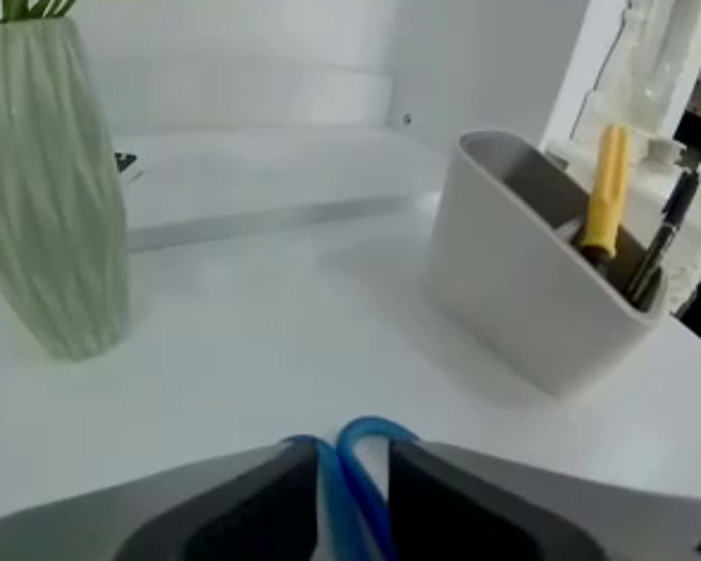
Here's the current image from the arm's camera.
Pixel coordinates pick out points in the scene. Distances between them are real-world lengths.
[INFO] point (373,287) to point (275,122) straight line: 11.1 in
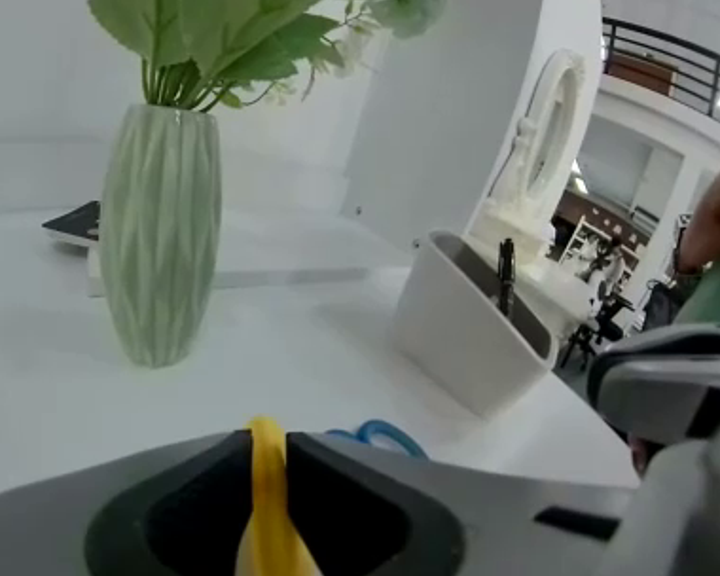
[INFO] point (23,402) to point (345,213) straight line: 20.1 in
